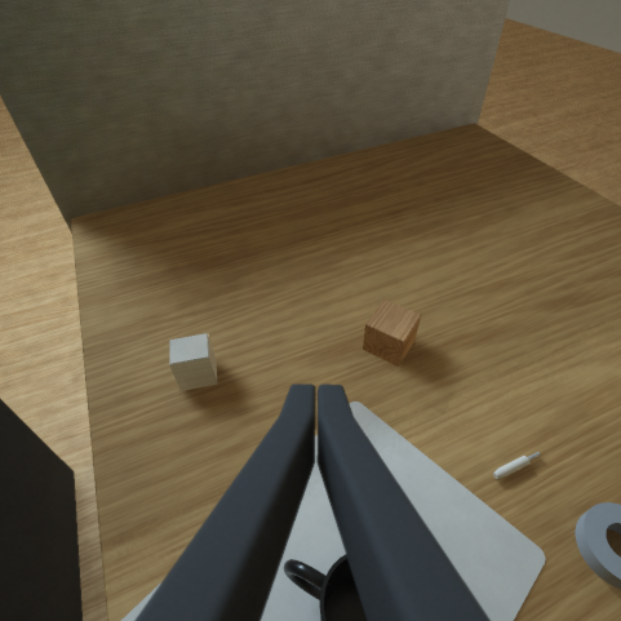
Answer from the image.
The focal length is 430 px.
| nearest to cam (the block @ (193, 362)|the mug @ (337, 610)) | the mug |
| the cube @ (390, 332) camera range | 0.516 meters |
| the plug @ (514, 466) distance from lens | 0.444 meters |
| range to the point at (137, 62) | 0.666 meters |
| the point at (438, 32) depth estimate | 0.840 meters |
